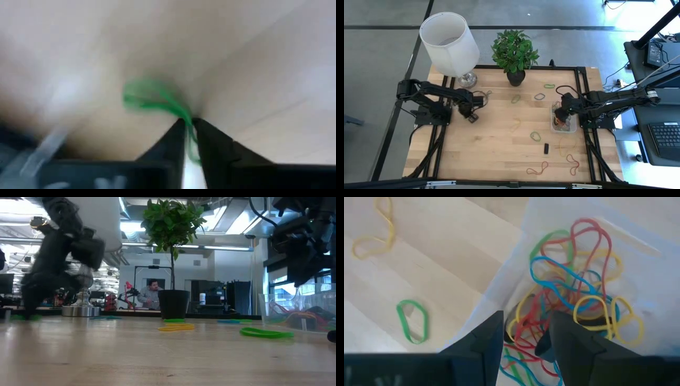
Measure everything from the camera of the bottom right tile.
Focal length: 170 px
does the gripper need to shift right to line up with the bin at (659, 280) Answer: yes
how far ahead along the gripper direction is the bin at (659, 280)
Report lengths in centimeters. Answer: roughly 6.6 centimeters
